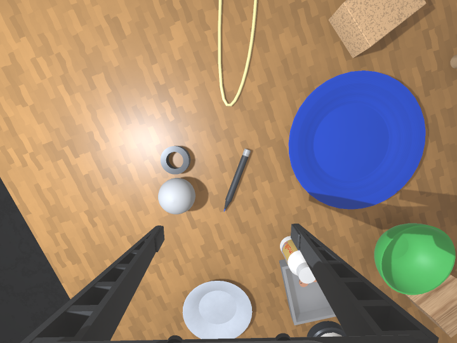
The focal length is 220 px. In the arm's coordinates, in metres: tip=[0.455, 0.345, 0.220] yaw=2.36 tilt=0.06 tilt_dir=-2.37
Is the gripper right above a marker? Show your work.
Marker: pixel (237, 177)
Going straight down, the gripper lands at: (226, 175)
Offset right in the image ~ 0.019 m
Offset up in the image ~ -0.002 m
Image right, in the arm's axes = (cos(yaw), sin(yaw)) = (cos(2.36), sin(2.36)) = (-0.710, 0.704)
Image up, in the arm's axes = (-sin(yaw), cos(yaw)) = (-0.704, -0.710)
Move = offset right * image right + offset up * image up = 0.019 * (-0.710, 0.704) + (-0.002) * (-0.704, -0.710) = (-0.012, 0.015) m
Target = tip + move = (0.455, 0.345) + (-0.012, 0.015) = (0.443, 0.360) m
Distance to move = sqrt((-0.012)**2 + 0.015**2) = 0.019 m
Lined up (within 0.02 m)? 0.019 < 0.02, so yes
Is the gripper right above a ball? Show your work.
Ball: pixel (176, 195)
Going straight down, the gripper lands at: (226, 175)
Offset right in the image ~ -0.086 m
Offset up in the image ~ -0.023 m
Image right, in the arm's axes = (cos(yaw), sin(yaw)) = (cos(2.36), sin(2.36)) = (-0.710, 0.704)
Image up, in the arm's axes = (-sin(yaw), cos(yaw)) = (-0.704, -0.710)
Move = offset right * image right + offset up * image up = -0.086 * (-0.710, 0.704) + (-0.023) * (-0.704, -0.710) = (0.077, -0.044) m
Target = tip + move = (0.455, 0.345) + (0.077, -0.044) = (0.532, 0.301) m
Distance to move = sqrt(0.077**2 + (-0.044)**2) = 0.089 m
Lined up (within 0.02 m)? 0.089 >= 0.02, so no
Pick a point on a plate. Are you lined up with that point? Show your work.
Plate: pixel (357, 140)
Going straight down, the gripper lands at: (226, 175)
Offset right in the image ~ 0.251 m
Offset up in the image ~ 0.067 m
Image right, in the arm's axes = (cos(yaw), sin(yaw)) = (cos(2.36), sin(2.36)) = (-0.710, 0.704)
Image up, in the arm's axes = (-sin(yaw), cos(yaw)) = (-0.704, -0.710)
Move = offset right * image right + offset up * image up = 0.251 * (-0.710, 0.704) + 0.067 * (-0.704, -0.710) = (-0.225, 0.129) m
Target = tip + move = (0.455, 0.345) + (-0.225, 0.129) = (0.230, 0.474) m
Distance to move = sqrt((-0.225)**2 + 0.129**2) = 0.259 m
Lined up (within 0.02 m)? 0.259 >= 0.02, so no
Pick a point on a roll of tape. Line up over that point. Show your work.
Roll of tape: pixel (167, 163)
Going straight down, the gripper lands at: (226, 175)
Offset right in the image ~ -0.112 m
Offset up in the image ~ 0.027 m
Image right, in the arm's axes = (cos(yaw), sin(yaw)) = (cos(2.36), sin(2.36)) = (-0.710, 0.704)
Image up, in the arm's axes = (-sin(yaw), cos(yaw)) = (-0.704, -0.710)
Move = offset right * image right + offset up * image up = -0.112 * (-0.710, 0.704) + 0.027 * (-0.704, -0.710) = (0.061, -0.098) m
Target = tip + move = (0.455, 0.345) + (0.061, -0.098) = (0.516, 0.247) m
Distance to move = sqrt(0.061**2 + (-0.098)**2) = 0.115 m
Lined up already (within 0.02 m)? 0.115 >= 0.02, so no
